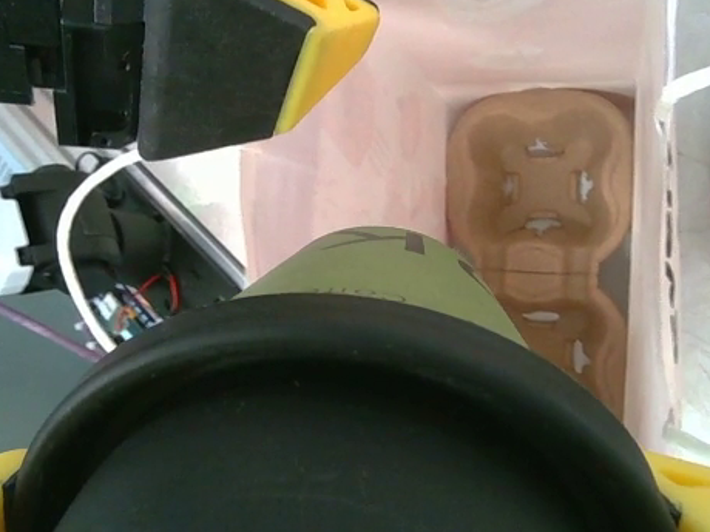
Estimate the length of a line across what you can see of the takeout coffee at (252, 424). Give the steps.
Real size ≈ 6.7 cm
Edges: (45, 424), (622, 424)
Size in pixels = 622 - 45 = 577 px
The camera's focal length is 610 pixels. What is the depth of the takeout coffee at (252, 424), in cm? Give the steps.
Depth = focal length * real size / size in pixels = 610 * 6.7 / 577 = 7.1 cm
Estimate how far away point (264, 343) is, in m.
0.065
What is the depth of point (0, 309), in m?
0.617
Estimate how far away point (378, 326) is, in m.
0.064
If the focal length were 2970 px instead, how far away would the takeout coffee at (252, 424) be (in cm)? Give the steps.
Depth = focal length * real size / size in pixels = 2970 * 6.7 / 577 = 34.5 cm
